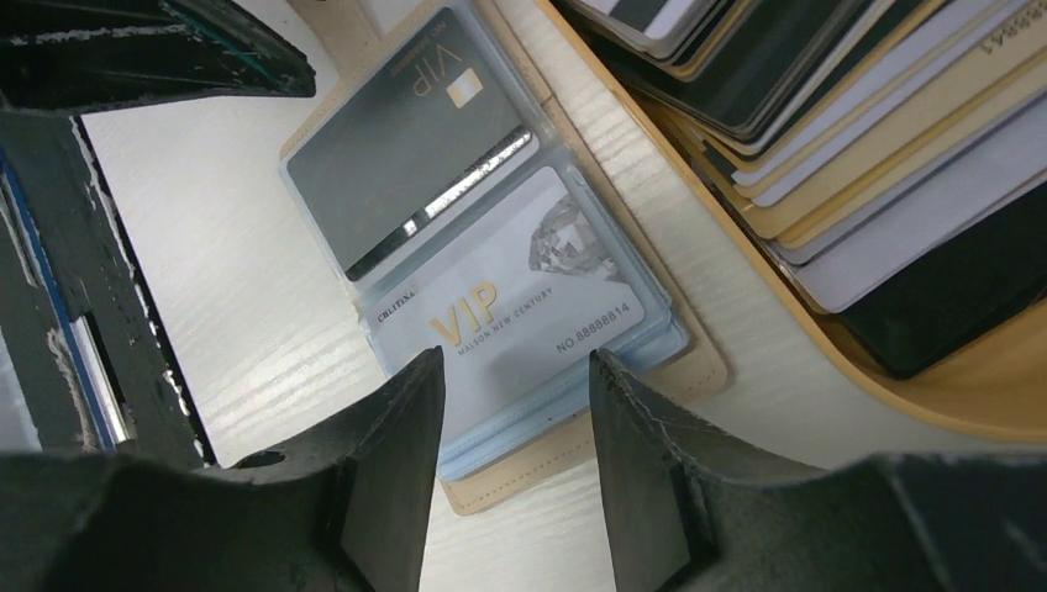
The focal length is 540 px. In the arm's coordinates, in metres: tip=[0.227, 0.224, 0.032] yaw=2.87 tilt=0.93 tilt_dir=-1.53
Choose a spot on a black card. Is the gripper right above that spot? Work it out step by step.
Black card: pixel (420, 126)
Where the gripper would land: (535, 351)
Error right in the picture: about -0.041 m
Error up in the picture: about 0.074 m
Picture right, in the arm's axes = (cos(yaw), sin(yaw)) = (cos(2.87), sin(2.87)) = (-0.963, 0.268)
Picture up, in the arm's axes = (-sin(yaw), cos(yaw)) = (-0.268, -0.963)
Move = error right * picture right + error up * picture up = -0.041 * (-0.963, 0.268) + 0.074 * (-0.268, -0.963) = (0.020, -0.082) m
Goal = tip + move = (0.227, 0.224) + (0.020, -0.082) = (0.247, 0.142) m
Distance to move = sqrt(0.020^2 + (-0.082)^2) = 0.084 m
Lined up (within 0.02 m)? 0.084 >= 0.02, so no
